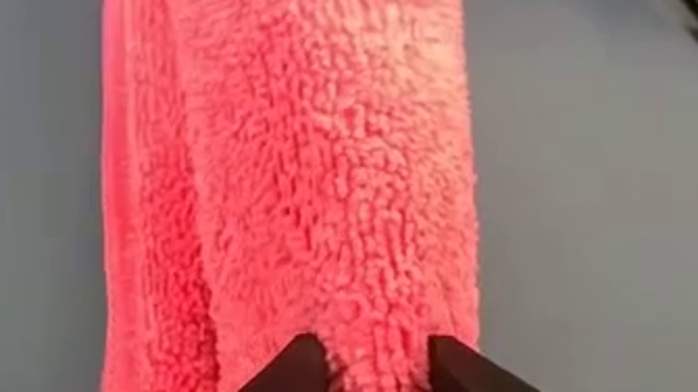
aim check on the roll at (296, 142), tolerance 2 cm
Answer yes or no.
no

